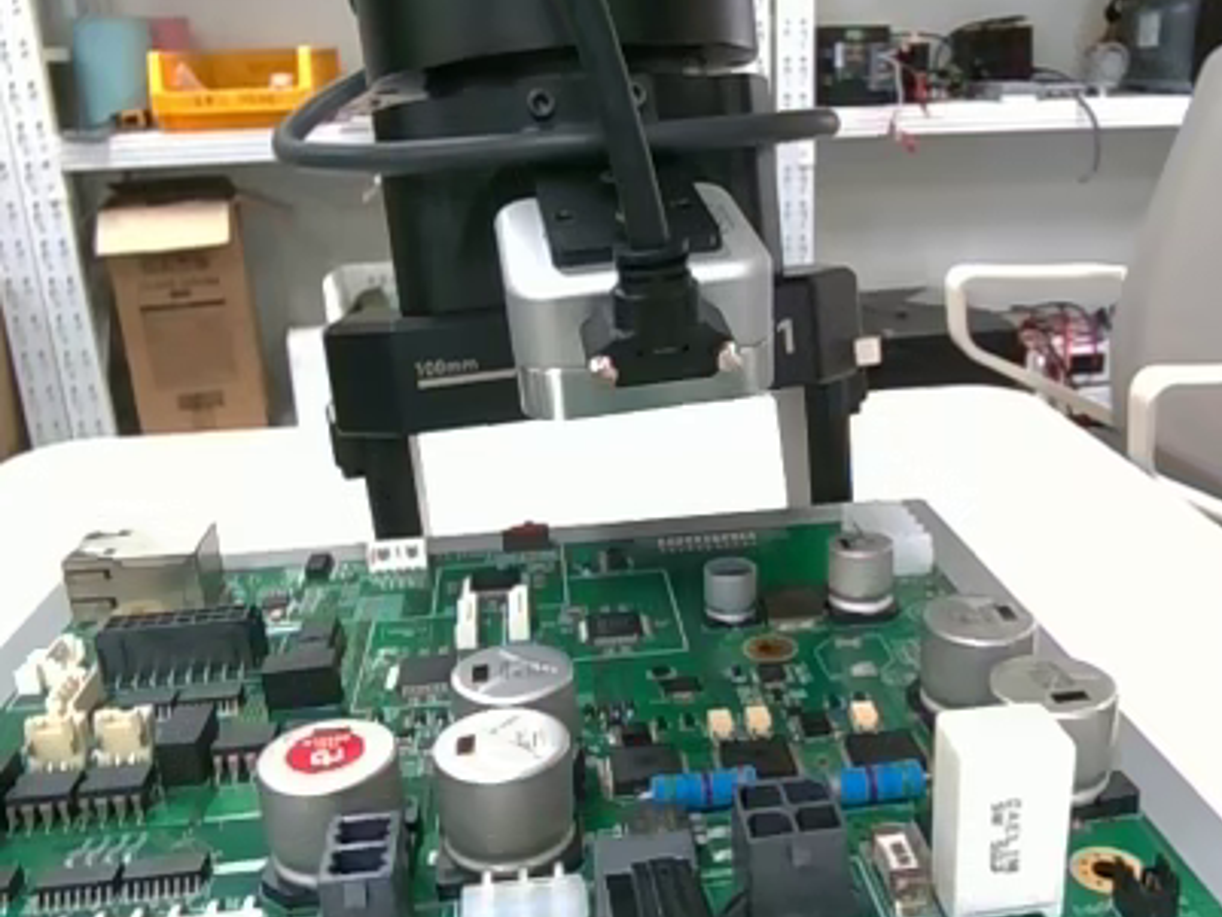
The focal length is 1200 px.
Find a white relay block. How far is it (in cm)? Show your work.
Position in the image: (1004, 799)
Edge pixels: (1004, 708), (1004, 915)
Apparent span = 915 - 708 = 207 px
Physical span ≈ 2.7 cm
Depth = focal length * physical span / apparent span = 1200 * 2.7 / 207 = 15.7 cm
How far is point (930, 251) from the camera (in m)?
2.847
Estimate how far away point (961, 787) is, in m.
0.150
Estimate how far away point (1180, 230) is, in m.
1.458
